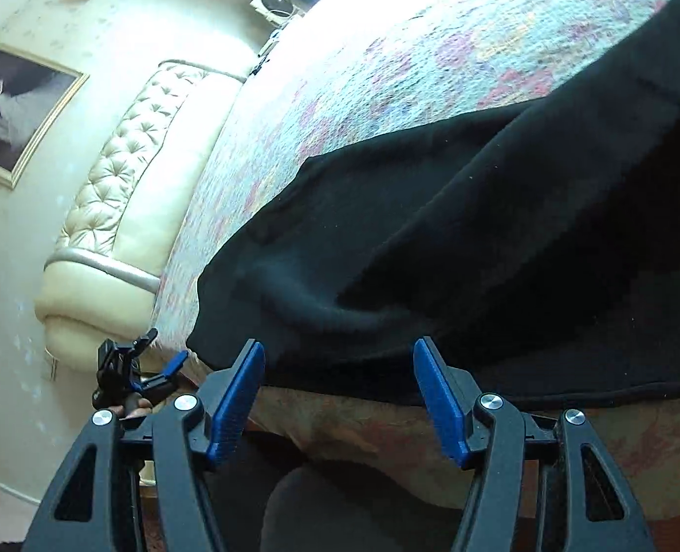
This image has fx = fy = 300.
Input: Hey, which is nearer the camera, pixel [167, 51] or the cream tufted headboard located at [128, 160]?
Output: the cream tufted headboard located at [128, 160]
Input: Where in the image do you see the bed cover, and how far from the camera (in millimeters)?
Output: [413, 62], 264 millimetres
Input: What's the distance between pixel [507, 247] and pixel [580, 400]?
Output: 83 millimetres
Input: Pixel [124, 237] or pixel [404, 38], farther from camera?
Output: pixel [124, 237]
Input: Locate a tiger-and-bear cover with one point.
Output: can't see any tiger-and-bear cover
